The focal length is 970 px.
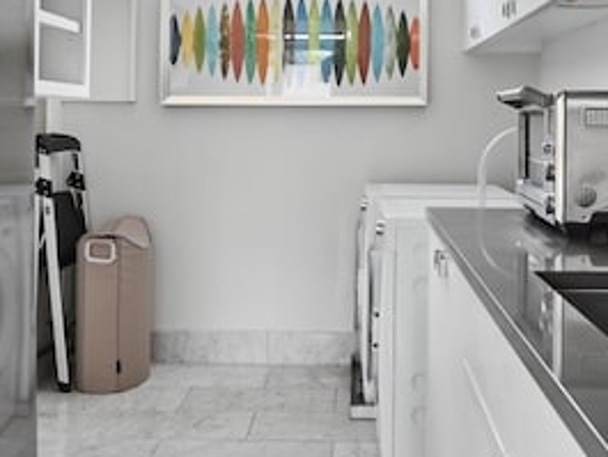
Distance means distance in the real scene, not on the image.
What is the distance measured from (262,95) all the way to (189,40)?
16.7 inches

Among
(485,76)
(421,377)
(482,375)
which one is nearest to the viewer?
(482,375)

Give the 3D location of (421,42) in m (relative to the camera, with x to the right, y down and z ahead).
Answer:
(0.54, -0.86, 4.40)

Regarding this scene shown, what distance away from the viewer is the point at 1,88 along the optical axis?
1647 millimetres

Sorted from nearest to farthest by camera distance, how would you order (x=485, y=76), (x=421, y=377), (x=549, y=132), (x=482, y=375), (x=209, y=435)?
(x=482, y=375), (x=549, y=132), (x=421, y=377), (x=209, y=435), (x=485, y=76)

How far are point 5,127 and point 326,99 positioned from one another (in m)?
2.86

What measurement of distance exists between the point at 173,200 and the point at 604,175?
2.79 metres

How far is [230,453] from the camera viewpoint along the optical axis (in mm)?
3442

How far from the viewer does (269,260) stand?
15.0 feet

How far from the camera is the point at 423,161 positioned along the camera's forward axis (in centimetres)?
447

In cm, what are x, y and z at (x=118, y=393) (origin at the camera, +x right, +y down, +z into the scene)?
(-76, 68, 416)

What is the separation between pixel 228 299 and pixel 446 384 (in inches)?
95.4

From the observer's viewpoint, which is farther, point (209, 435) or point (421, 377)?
point (209, 435)

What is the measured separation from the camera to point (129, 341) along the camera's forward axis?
422cm

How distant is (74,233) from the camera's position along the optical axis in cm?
433

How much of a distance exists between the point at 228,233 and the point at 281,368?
0.66m

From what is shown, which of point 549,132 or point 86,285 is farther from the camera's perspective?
point 86,285

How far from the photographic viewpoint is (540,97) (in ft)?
7.87

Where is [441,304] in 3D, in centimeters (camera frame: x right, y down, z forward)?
(34, 18, 240)

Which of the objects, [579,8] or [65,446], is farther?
[65,446]

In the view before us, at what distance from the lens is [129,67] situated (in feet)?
14.5

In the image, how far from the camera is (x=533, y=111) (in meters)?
2.63

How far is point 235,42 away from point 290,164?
2.02 feet
